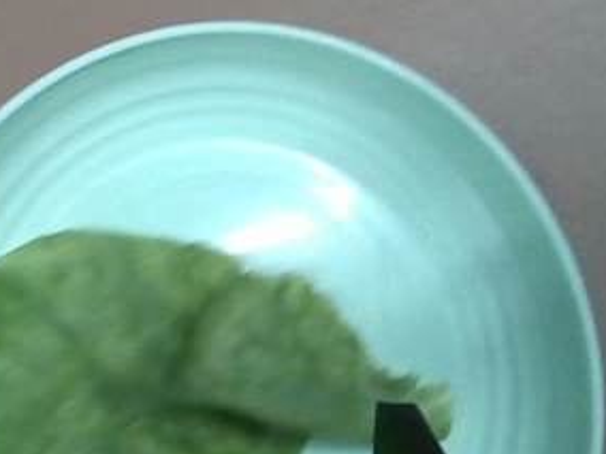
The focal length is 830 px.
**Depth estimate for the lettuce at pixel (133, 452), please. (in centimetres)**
23.1

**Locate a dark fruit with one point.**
Dark fruit not found.

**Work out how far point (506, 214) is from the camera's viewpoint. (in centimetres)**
25.8

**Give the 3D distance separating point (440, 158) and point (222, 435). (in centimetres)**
10.3

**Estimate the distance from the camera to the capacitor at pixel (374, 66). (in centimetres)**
Not found.

